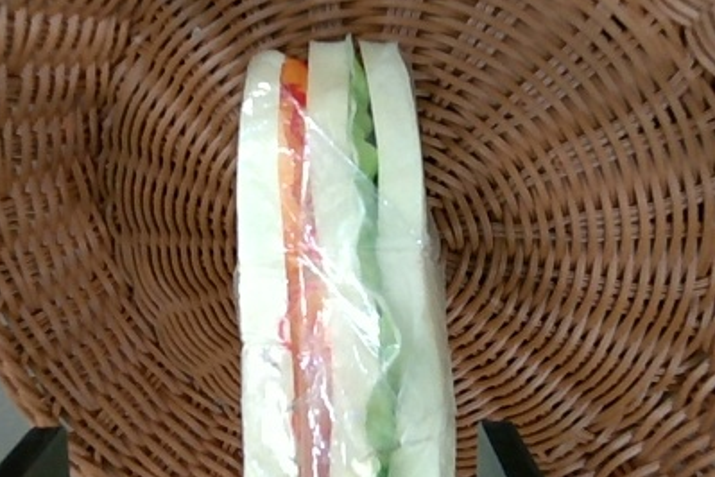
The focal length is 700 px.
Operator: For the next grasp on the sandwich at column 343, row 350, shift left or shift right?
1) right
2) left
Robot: 1
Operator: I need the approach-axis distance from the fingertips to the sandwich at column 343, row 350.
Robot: 0.007 meters
